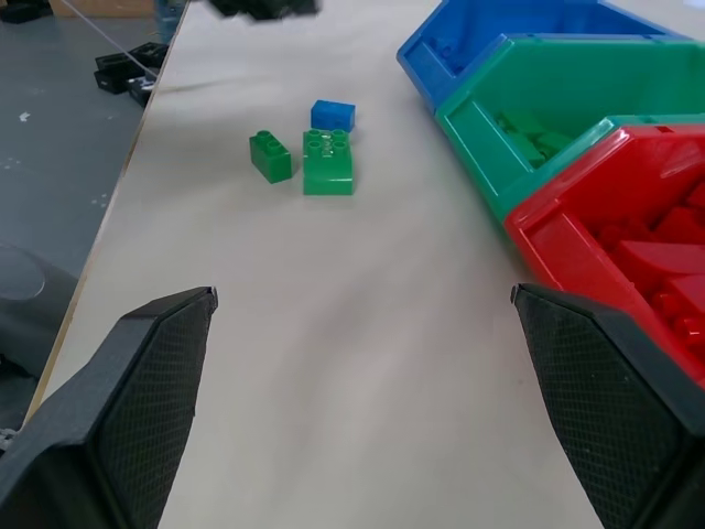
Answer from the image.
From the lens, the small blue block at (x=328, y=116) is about 32.5 cm away.
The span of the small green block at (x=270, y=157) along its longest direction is 3.6 cm.
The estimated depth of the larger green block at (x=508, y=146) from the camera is 24.1 cm.
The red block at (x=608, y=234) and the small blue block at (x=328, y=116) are 20.7 cm apart.
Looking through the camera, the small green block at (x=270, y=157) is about 27.0 cm away.
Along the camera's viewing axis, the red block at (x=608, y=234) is 20.0 cm out.
